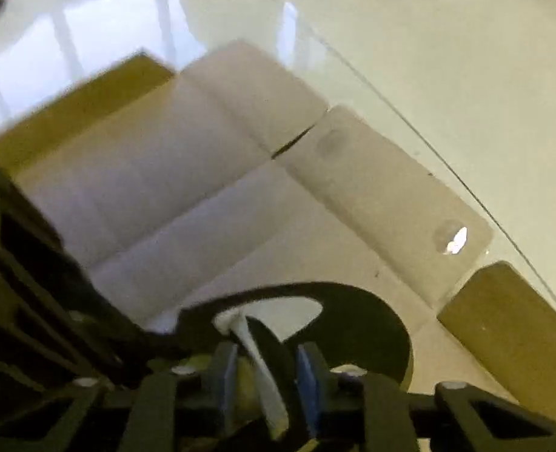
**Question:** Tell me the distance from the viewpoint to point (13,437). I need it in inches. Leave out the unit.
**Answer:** 2.4

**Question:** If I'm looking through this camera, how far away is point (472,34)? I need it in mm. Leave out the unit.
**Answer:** 435

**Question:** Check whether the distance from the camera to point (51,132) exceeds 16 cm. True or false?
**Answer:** true

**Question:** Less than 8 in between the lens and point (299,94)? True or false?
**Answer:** false

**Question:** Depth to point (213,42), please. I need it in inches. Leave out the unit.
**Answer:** 16.0

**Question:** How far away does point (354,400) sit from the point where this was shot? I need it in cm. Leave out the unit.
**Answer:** 8.7

